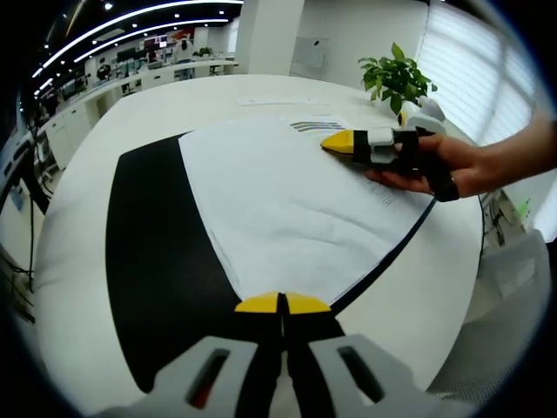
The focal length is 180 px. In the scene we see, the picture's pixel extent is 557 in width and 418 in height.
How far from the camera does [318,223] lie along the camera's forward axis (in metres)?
0.17

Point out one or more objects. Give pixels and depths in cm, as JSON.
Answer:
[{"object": "plant", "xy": [396, 76], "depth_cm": 54.2}]

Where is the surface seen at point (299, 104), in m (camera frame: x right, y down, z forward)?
(0.052, -0.286, 0.446)

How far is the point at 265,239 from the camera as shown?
152 mm

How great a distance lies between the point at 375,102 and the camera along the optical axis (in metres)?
0.88

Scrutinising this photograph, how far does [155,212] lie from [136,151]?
0.517ft

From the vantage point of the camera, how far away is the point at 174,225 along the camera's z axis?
0.15m

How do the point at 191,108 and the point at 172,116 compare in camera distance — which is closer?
the point at 172,116

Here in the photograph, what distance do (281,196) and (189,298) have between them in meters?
0.13

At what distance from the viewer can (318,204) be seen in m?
0.19

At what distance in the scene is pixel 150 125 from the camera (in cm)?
28.2

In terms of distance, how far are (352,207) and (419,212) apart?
11.6 cm

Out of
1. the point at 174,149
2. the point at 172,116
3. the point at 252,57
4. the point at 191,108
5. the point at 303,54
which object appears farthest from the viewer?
the point at 303,54

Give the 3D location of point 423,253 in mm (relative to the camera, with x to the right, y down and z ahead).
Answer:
(172, 54, 167)

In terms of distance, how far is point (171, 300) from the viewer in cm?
10.5

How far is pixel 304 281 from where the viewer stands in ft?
0.43

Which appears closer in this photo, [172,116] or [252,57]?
[172,116]

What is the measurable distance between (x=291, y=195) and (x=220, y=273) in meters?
0.10
